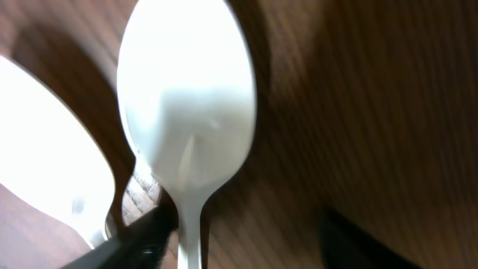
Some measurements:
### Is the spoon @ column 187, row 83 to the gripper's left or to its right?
Left

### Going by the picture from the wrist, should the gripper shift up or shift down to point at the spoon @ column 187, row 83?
Up

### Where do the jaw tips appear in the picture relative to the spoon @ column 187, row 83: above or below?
Below

